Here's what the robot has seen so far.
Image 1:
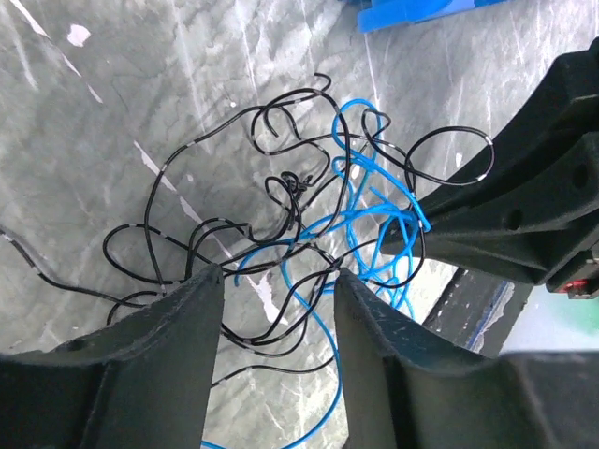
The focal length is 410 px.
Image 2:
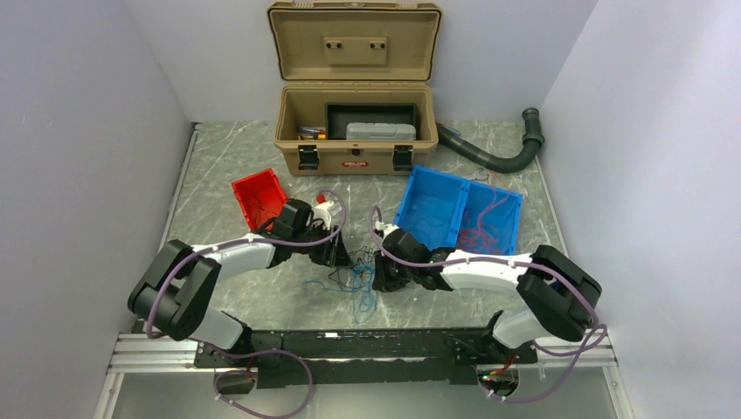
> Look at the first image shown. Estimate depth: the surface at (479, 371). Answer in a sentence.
The surface at (479, 371) sits 40 mm from the camera.
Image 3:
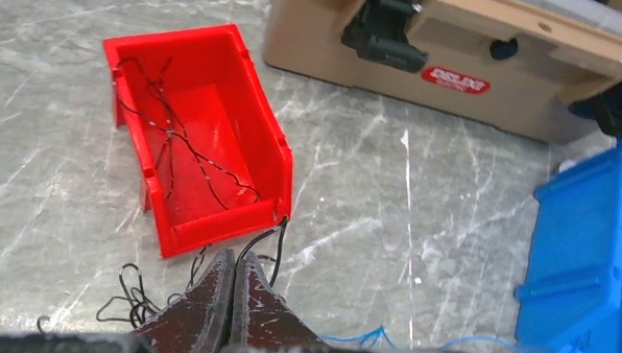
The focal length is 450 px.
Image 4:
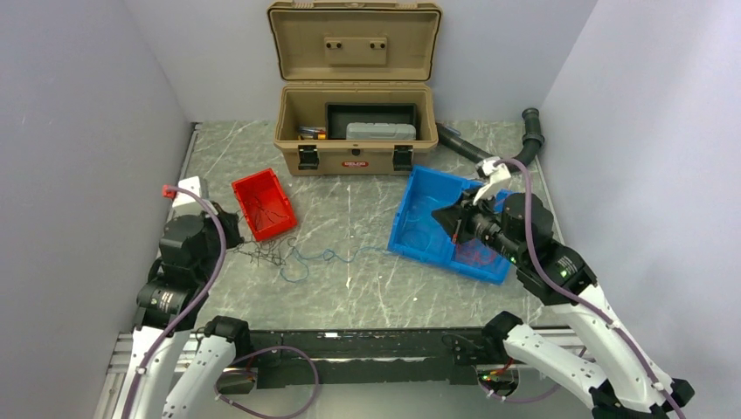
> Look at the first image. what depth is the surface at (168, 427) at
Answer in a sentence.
The camera sees the surface at (168, 427) at a depth of 94 mm.
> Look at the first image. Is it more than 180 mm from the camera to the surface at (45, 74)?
No.
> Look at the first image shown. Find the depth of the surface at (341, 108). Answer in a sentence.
As far as I can tell, the surface at (341, 108) is 208 mm from the camera.
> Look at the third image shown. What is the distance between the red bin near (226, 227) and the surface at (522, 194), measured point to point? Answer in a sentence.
The estimated distance from the surface at (522, 194) to the red bin near (226, 227) is 377 mm.
